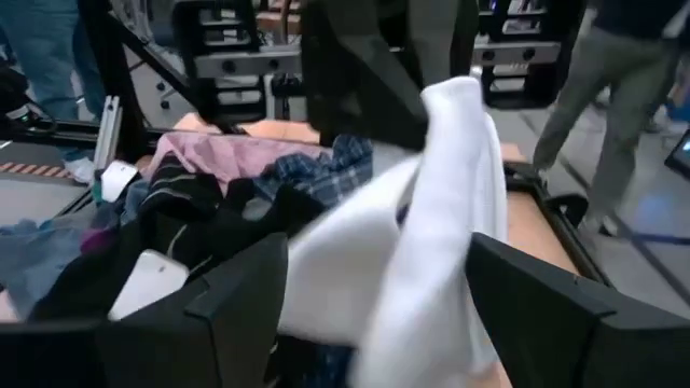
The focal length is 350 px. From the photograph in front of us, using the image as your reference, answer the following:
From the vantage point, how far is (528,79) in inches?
6.94

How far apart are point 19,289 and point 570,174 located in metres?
2.75

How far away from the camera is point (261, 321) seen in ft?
0.27

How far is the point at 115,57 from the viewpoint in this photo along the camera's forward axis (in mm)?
542

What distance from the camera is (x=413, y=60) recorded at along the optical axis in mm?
135

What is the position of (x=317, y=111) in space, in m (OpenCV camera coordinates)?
(-0.012, -0.036, 0.153)

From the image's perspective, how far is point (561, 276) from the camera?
0.07m

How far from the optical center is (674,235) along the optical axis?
1.91m

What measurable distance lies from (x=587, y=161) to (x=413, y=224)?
300.0 cm

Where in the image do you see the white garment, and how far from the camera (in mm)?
(432, 205), 99 mm

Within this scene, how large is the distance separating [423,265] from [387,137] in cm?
4.4

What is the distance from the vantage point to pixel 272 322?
0.296 ft

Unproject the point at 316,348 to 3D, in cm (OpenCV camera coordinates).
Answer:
(-2.3, 12.8, 28.9)

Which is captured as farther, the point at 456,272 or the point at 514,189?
the point at 514,189

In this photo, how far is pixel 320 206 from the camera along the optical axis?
32.6 centimetres

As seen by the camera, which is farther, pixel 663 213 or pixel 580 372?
pixel 663 213

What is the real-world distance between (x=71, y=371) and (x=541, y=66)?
20.3 cm
